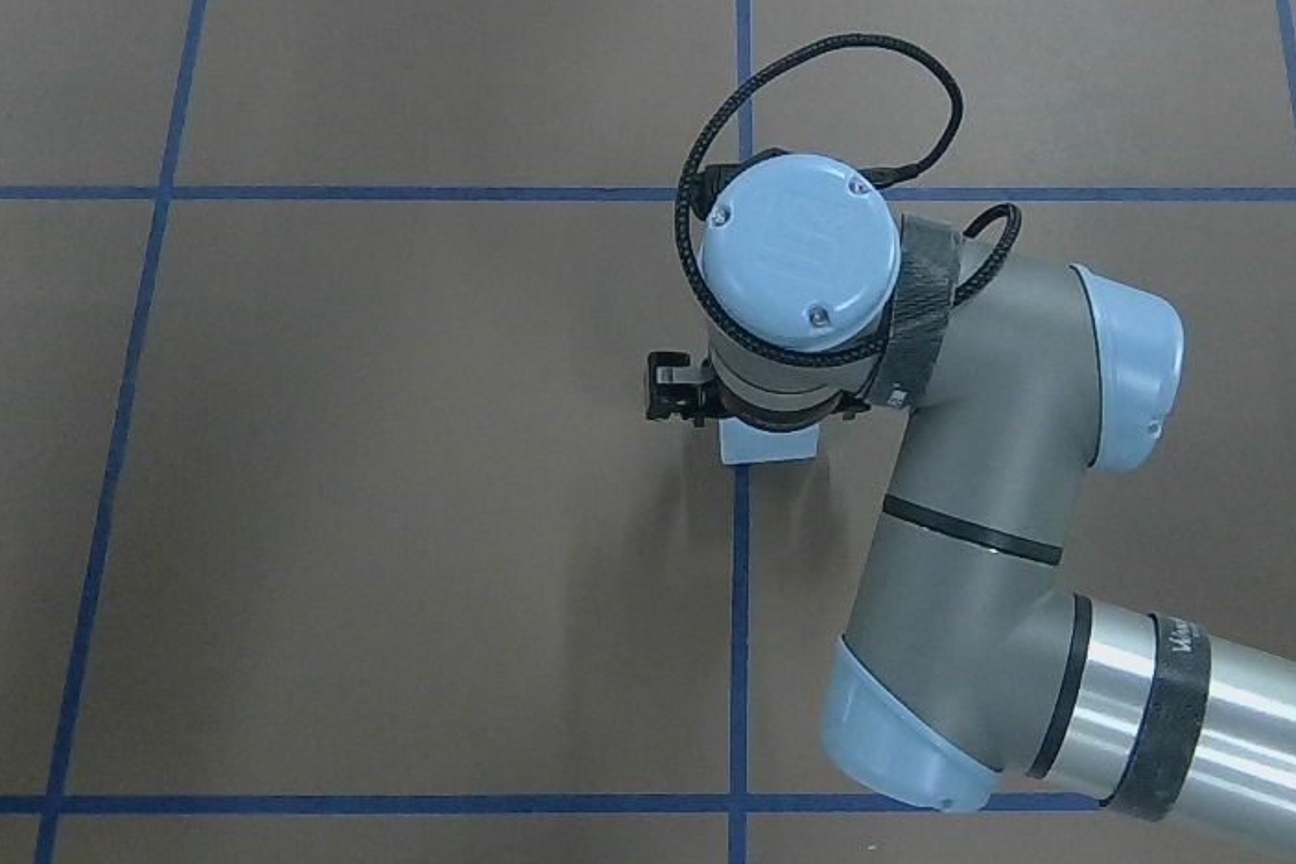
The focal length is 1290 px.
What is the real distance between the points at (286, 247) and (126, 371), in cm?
13.0
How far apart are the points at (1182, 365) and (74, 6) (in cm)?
84.6
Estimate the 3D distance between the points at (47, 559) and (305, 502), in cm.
16.0
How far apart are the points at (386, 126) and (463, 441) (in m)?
0.246
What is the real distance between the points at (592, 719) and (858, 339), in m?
0.387
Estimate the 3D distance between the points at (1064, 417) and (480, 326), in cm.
48.4
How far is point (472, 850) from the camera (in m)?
0.749
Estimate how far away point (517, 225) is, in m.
0.892
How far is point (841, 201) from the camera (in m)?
0.476
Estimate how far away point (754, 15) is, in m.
0.951
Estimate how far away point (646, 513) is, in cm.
82.1
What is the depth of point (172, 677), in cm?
78.1
